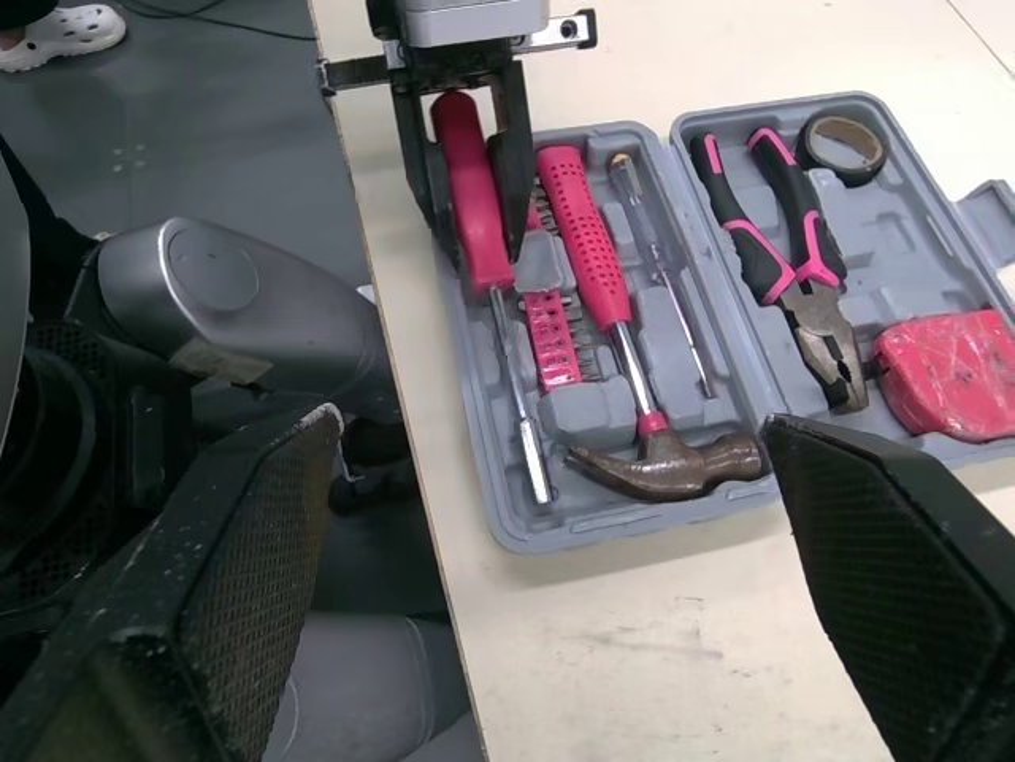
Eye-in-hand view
<question>Which is farther from the spot the photo was taken from, the thin screwdriver at <625, 181> or the hammer at <671, 472>?</question>
<answer>the thin screwdriver</answer>
<question>Which lies at a shorter distance from the camera: the pink handle at <455, 118> or the tool case at <925, 254>?</question>
<answer>the pink handle</answer>
<question>is the pink handle at <455, 118> thinner than 3 cm across</question>
<answer>yes</answer>
